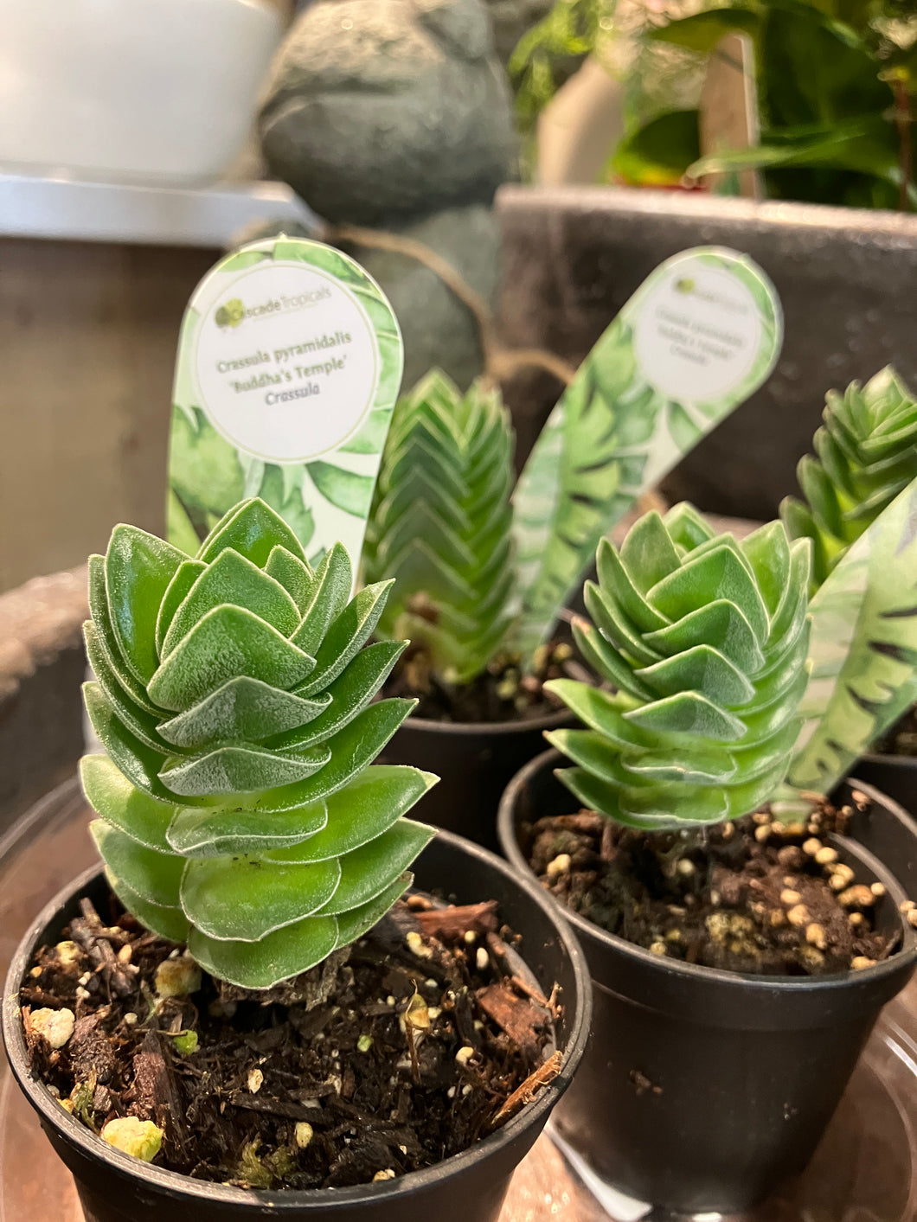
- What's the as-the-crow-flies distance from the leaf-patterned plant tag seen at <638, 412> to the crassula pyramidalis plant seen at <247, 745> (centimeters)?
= 10.5
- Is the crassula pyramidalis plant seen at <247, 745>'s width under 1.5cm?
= no
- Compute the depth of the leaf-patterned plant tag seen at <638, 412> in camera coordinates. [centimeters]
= 21.0
